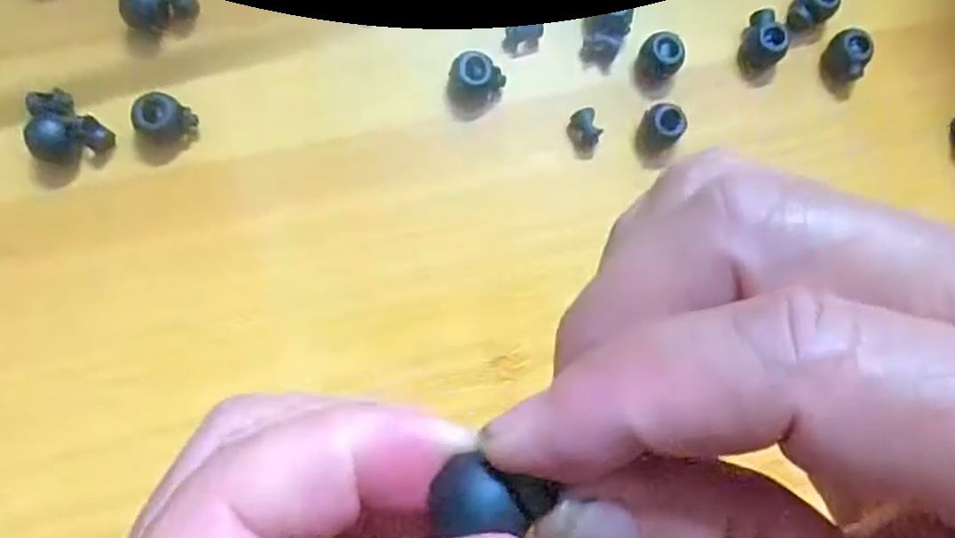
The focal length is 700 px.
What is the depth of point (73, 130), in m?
0.223
